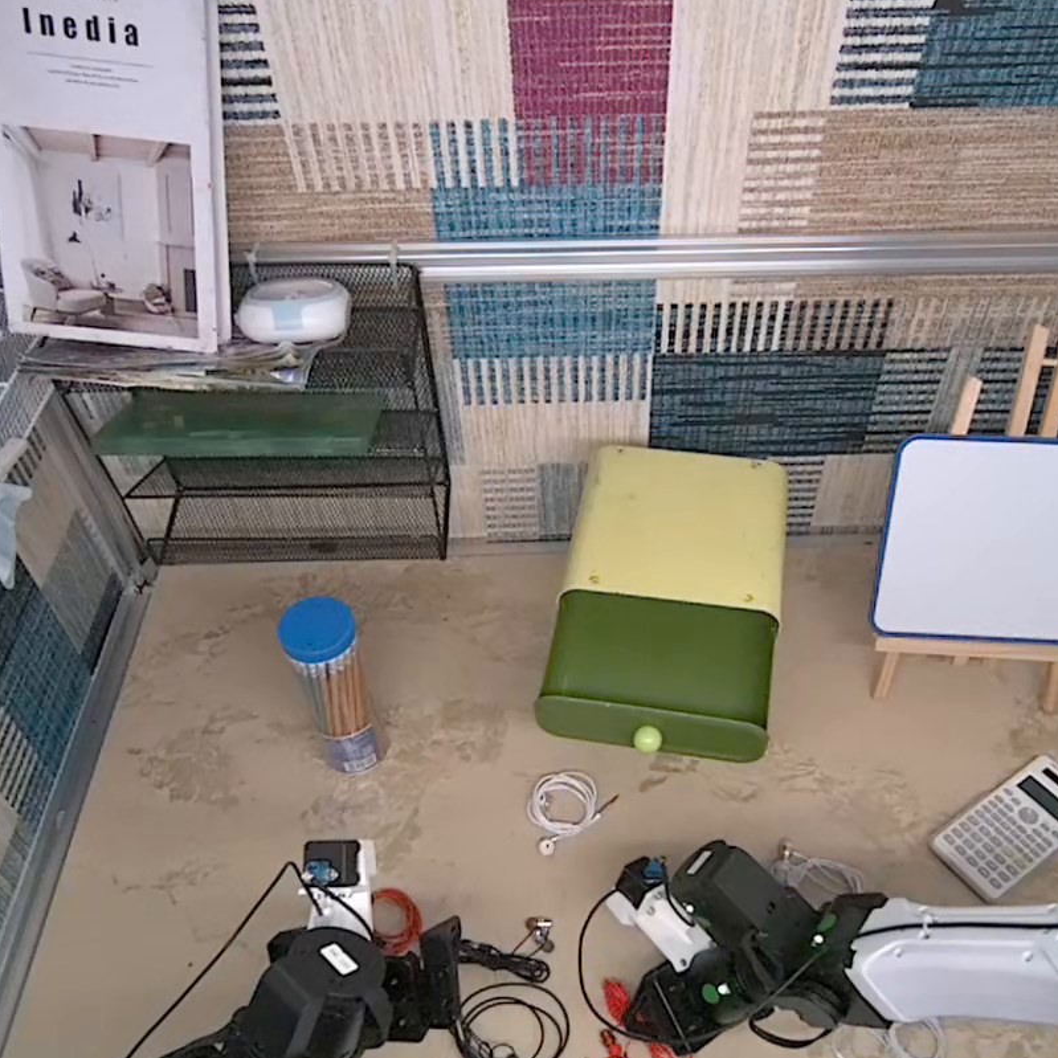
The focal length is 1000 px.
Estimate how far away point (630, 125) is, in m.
0.880
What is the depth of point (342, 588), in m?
1.200
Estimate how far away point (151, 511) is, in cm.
120.2
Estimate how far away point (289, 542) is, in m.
1.252
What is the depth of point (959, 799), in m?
1.011
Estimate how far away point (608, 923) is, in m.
0.834
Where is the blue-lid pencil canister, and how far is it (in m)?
(319, 634), 0.890 m
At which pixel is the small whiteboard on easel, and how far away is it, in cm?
(1053, 544), 95.6 cm
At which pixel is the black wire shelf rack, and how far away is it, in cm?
(319, 433), 95.5 cm
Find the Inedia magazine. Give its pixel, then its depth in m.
(105, 88), 0.772 m
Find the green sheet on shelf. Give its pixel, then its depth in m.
(159, 425), 1.002 m
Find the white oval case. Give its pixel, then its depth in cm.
(291, 309), 88.3 cm
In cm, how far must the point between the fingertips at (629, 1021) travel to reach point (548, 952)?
9.5
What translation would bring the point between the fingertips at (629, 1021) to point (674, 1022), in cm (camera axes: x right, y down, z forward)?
3.0, -3.6, -9.7
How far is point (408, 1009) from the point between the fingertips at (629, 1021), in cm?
25.2
